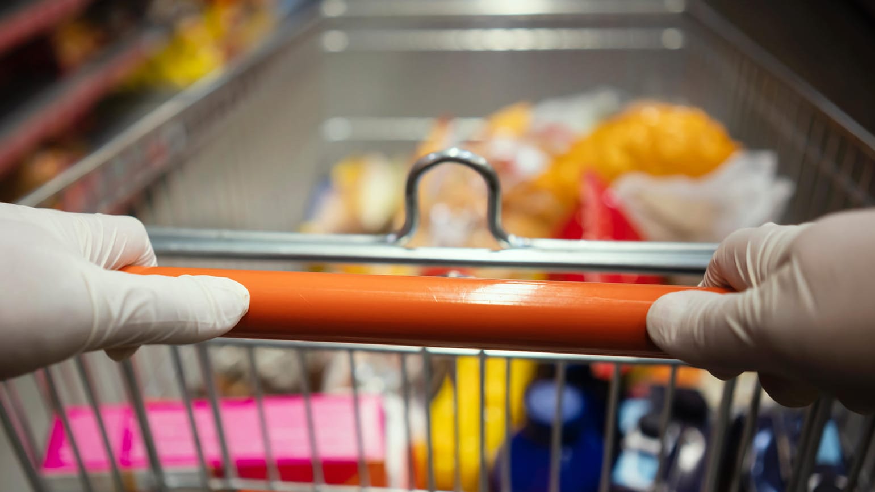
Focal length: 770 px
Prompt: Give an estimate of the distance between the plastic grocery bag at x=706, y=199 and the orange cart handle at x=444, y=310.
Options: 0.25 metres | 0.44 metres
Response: 0.44 metres

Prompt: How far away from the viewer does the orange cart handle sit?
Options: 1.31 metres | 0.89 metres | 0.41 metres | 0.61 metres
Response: 0.41 metres

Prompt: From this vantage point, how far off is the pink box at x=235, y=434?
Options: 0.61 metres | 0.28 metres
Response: 0.61 metres

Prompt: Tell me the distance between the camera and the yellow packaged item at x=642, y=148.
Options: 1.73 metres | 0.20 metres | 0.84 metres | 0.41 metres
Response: 0.84 metres

